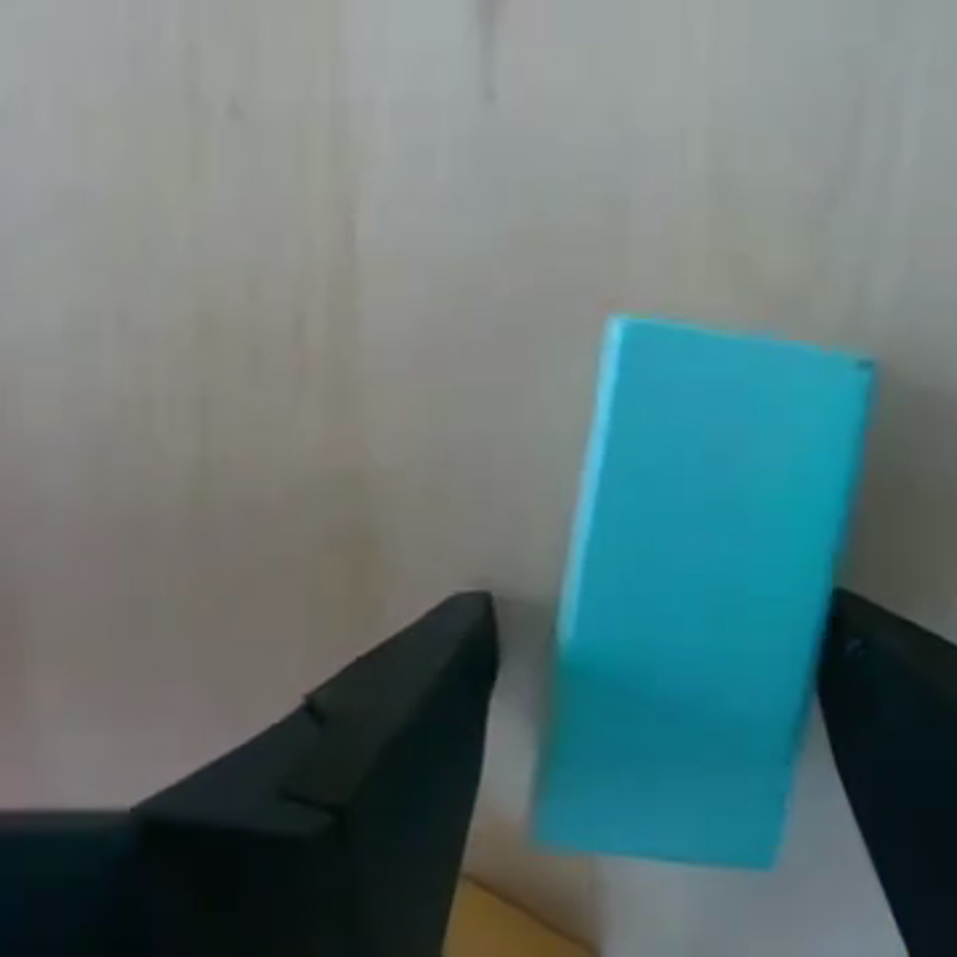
**Tell me how wide the mint-teal bar is. Measure in mm.**
approx. 27mm

**What's the distance to the mint-teal bar from the camera position, in mm?**
approx. 88mm

**What would the mint-teal bar measure tip to tip, in mm?**
approx. 56mm

